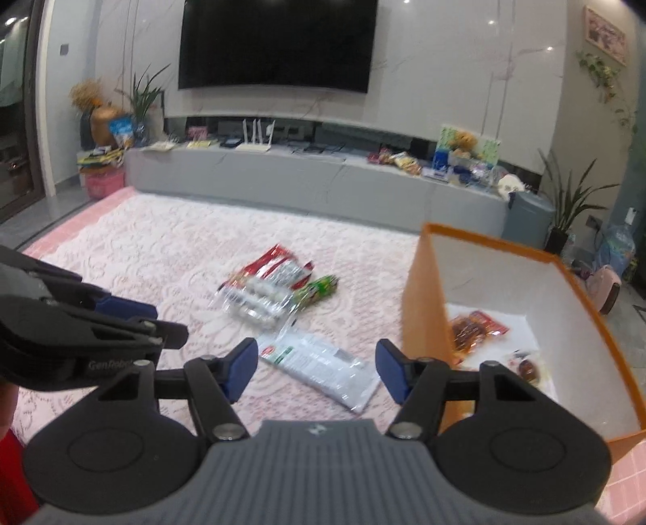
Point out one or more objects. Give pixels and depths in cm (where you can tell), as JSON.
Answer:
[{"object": "white packet", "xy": [321, 363], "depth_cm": 30.1}, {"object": "orange box", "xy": [424, 290]}]

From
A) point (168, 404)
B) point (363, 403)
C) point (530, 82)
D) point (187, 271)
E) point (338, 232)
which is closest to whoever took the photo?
point (168, 404)

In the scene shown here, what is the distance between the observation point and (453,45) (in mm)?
1202

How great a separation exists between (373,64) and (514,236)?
1208 millimetres

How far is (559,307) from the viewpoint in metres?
0.298

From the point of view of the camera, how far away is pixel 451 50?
48.26 inches

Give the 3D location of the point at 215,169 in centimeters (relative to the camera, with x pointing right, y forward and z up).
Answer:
(-63.1, 165.9, 60.9)

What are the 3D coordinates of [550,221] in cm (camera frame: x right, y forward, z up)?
(113.7, 116.1, 25.1)

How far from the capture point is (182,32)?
1.310 meters

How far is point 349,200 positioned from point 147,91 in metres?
1.625

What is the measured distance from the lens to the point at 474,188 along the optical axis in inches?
56.76

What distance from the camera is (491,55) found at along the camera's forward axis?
1171mm

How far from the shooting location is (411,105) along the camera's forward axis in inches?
58.08

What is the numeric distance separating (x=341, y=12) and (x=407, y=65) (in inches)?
18.78

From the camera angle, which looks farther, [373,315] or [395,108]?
[395,108]

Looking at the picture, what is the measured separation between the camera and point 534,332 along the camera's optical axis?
35.1 centimetres

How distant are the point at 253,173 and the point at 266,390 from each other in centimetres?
155.1

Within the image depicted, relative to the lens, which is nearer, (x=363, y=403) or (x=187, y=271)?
(x=363, y=403)
